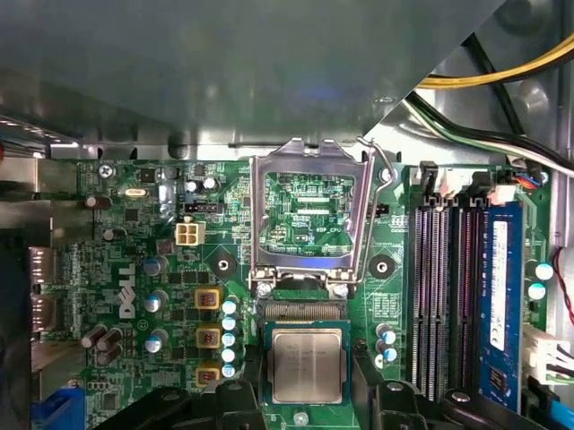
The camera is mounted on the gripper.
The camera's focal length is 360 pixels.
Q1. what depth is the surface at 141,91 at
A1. Approximately 0.096 m.

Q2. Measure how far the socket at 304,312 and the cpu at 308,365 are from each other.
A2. It's about 0.023 m.

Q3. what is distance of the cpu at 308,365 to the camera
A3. Around 0.151 m.

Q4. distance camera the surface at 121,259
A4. Looks like 0.168 m.

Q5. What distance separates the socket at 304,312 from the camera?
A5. Maybe 0.163 m.

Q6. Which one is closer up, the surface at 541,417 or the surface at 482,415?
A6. The surface at 482,415, by the look of it.

